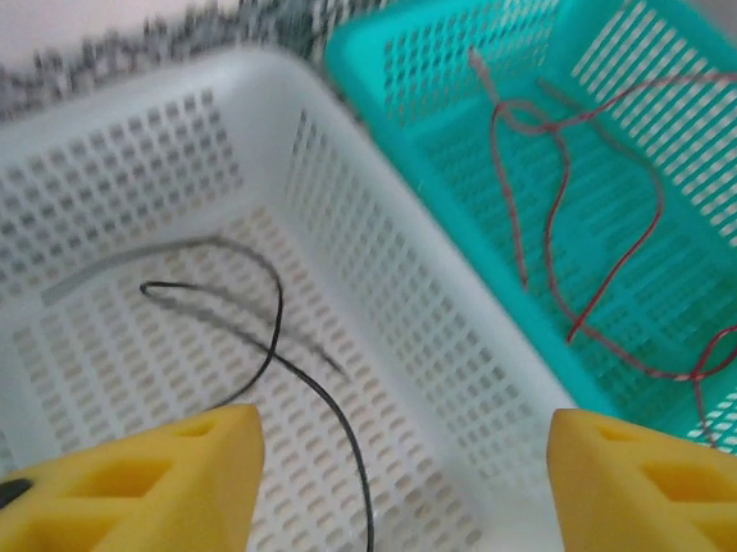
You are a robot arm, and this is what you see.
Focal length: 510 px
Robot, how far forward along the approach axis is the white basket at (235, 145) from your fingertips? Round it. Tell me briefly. Something like 25 centimetres.
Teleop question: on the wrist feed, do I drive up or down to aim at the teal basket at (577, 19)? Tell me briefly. Up, in the camera frame.
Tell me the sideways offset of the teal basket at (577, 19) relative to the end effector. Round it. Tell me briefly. Probably 14 centimetres to the right.
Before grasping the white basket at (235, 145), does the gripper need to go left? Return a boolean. True
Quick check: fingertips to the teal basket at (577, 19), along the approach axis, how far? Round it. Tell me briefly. Around 39 centimetres forward.
